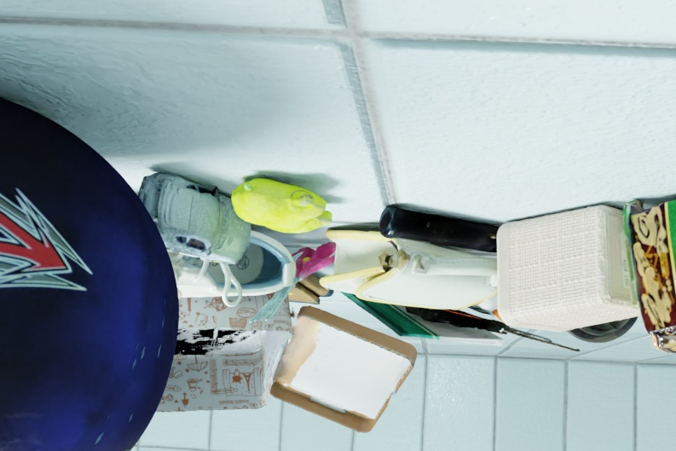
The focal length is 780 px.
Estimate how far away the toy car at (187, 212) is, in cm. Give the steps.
Opposite edges: (138, 194), (251, 232)
Physical size across the view ~ 9.1 cm
Apparent size = sqrt((251 - 138)**2 + (232 - 194)**2) = 119 px
Distance from the camera = focal length * physical size / apparent size = 780 * 9.1 / 119 = 59.6 cm
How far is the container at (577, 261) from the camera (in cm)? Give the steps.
Opposite edges: (496, 269), (629, 269)
Physical size across the view ~ 11.0 cm
Apparent size = 629 - 496 = 133 px
Distance from the camera = focal length * physical size / apparent size = 780 * 11.0 / 133 = 64.5 cm
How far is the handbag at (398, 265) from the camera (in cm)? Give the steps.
Opposite edges: (335, 260), (497, 285)
Physical size across the view ~ 15.6 cm
Apparent size = sqrt((497 - 335)**2 + (285 - 260)**2) = 164 px
Distance from the camera = focal length * physical size / apparent size = 780 * 15.6 / 164 = 74.2 cm
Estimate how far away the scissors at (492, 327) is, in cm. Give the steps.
Opposite edges: (409, 313), (570, 347)
Physical size across the view ~ 19.5 cm
Apparent size = sqrt((570 - 409)**2 + (347 - 313)**2) = 165 px
Distance from the camera = focal length * physical size / apparent size = 780 * 19.5 / 165 = 92.2 cm
